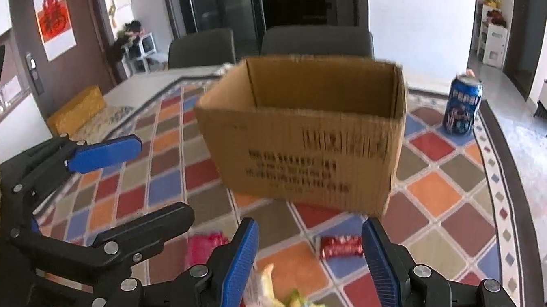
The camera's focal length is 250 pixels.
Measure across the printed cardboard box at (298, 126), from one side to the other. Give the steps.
True size ≈ 20.4 cm
Edge pixels: (286, 200), (310, 55)
Apparent size = √((310 − 286)² + (200 − 55)²) = 147 px
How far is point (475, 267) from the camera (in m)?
0.23
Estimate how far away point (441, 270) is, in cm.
23.8
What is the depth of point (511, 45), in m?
2.21
